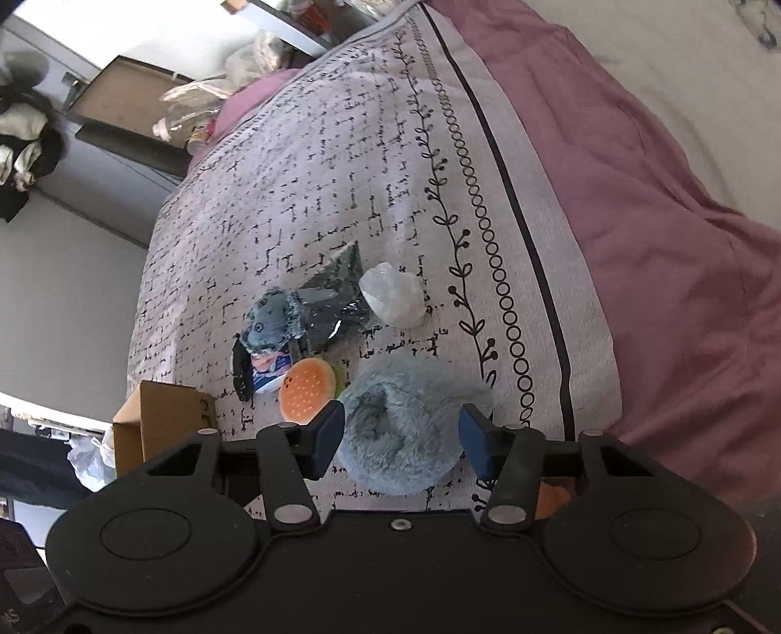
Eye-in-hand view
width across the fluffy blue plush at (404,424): 7.7 centimeters
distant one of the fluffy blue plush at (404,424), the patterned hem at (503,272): the patterned hem
